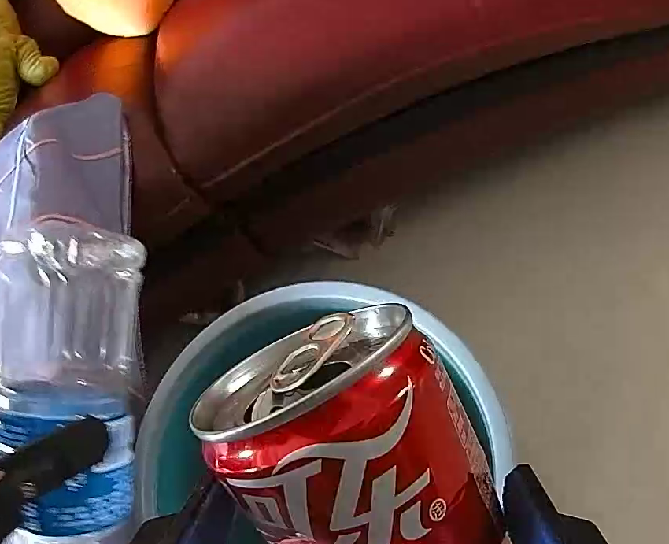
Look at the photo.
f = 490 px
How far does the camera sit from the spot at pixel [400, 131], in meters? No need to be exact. 0.59 meters.
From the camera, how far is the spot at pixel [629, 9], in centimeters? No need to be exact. 49 centimeters.
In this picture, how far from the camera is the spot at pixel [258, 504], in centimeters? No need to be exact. 8 centimeters.
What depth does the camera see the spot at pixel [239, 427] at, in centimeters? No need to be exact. 8 centimeters.
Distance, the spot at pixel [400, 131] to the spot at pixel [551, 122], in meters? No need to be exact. 0.25 meters.
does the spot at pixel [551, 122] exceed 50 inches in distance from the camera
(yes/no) No.
